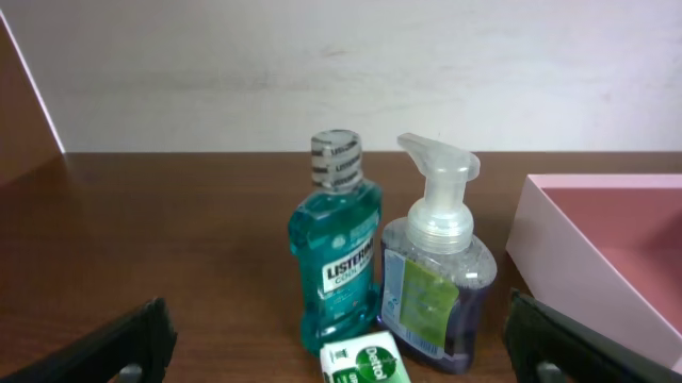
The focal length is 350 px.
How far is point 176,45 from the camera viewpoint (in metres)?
0.55

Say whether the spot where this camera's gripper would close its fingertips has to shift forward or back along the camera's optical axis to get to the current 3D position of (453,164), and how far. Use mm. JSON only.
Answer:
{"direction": "forward", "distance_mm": 111}

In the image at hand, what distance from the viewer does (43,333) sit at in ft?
0.97

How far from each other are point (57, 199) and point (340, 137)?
50.7 cm

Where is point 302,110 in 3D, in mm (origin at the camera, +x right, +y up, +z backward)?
(-69, 142, -596)

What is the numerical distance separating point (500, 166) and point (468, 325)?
394 mm

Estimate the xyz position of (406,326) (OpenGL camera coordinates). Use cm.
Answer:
(4.9, -10.1, -26.0)

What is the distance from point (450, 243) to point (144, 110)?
60.0cm

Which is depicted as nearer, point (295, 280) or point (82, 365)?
point (82, 365)

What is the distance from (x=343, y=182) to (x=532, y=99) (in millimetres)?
493

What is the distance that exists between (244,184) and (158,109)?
0.23 metres

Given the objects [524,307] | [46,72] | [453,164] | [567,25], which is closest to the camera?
[524,307]

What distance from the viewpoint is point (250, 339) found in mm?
286

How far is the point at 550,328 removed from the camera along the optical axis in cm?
7.5

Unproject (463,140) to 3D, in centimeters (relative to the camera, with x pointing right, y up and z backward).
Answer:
(21.3, 9.1, -60.9)

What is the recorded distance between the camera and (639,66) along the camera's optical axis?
0.53 m

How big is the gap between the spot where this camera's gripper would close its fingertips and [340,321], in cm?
17.9

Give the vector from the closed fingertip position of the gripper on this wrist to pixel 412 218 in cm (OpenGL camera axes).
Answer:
(4.7, 1.7, -13.2)

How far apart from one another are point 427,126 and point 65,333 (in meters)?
0.55

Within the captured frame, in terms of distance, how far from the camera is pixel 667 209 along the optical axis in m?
0.35

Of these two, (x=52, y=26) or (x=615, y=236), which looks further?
(x=52, y=26)

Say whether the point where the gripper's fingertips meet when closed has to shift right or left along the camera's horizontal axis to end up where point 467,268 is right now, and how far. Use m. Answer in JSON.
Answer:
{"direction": "right", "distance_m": 0.080}

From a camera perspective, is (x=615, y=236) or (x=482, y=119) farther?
(x=482, y=119)

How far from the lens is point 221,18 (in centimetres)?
53.0

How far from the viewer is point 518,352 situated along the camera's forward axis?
88 mm

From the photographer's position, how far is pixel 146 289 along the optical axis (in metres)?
0.34

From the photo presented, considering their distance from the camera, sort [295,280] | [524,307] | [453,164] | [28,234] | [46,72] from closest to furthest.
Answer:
[524,307]
[453,164]
[295,280]
[28,234]
[46,72]
